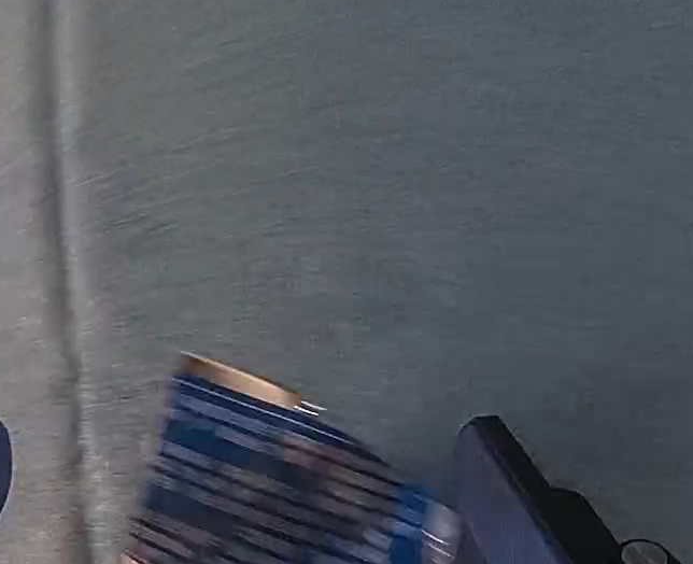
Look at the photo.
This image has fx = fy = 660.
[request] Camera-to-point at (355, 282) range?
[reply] It's about 14.9 cm away.
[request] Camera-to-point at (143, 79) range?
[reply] It's about 17.8 cm away.
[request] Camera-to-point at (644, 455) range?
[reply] It's about 12.3 cm away.
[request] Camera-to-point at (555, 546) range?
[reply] It's about 8.3 cm away.
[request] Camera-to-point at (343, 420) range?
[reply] It's about 14.4 cm away.
